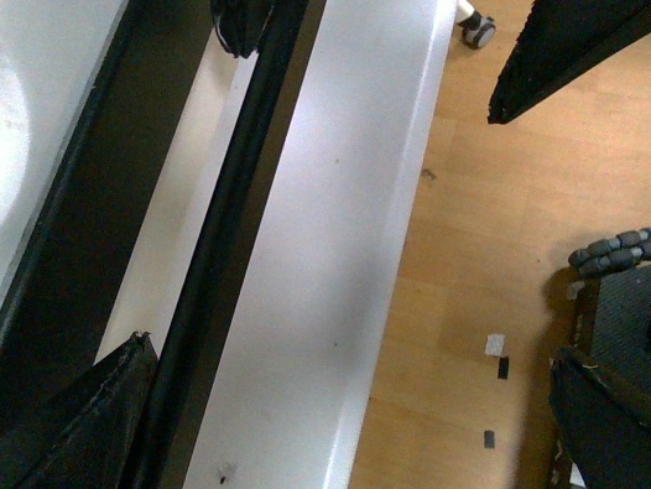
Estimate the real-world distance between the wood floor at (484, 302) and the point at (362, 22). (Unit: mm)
760 mm.

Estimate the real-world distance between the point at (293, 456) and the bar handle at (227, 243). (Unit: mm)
173 mm.

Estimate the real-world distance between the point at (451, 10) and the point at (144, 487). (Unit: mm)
298 mm.

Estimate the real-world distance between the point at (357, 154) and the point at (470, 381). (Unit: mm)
760 mm.

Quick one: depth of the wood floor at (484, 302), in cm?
96.0 cm.

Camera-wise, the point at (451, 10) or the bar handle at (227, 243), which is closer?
The bar handle at (227, 243).

